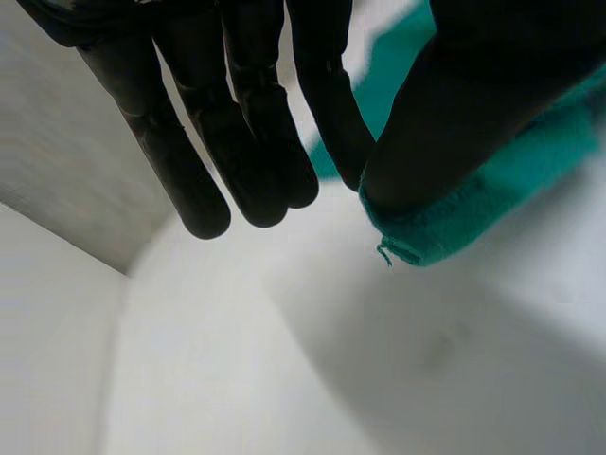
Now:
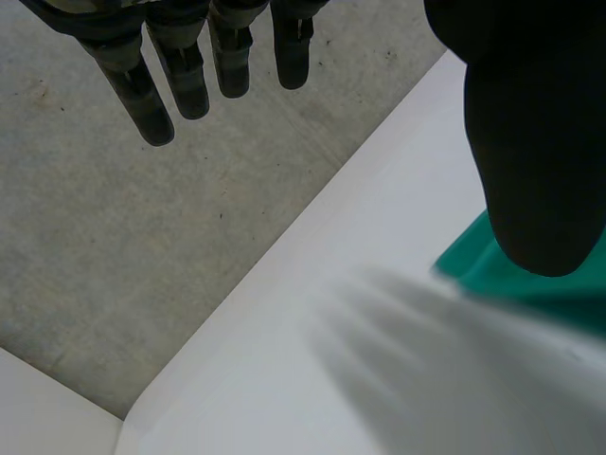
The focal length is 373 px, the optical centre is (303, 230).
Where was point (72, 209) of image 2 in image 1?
[59, 65]
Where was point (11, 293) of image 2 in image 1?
[5, 151]
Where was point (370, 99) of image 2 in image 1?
out of view
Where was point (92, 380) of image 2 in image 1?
[94, 240]
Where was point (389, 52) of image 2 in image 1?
out of view
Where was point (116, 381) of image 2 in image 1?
[117, 242]
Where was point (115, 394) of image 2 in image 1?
[117, 254]
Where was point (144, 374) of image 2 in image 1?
[143, 237]
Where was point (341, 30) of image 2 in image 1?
out of view
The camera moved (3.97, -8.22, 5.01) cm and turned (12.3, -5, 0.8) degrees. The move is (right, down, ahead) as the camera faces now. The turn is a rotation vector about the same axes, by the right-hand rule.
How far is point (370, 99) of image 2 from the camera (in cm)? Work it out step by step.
Same point in image 1: out of view, so can't triangulate
Estimated depth ≈ 67.6 cm
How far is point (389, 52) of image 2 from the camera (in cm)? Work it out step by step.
Same point in image 1: out of view, so can't triangulate
Estimated depth ≈ 67.5 cm
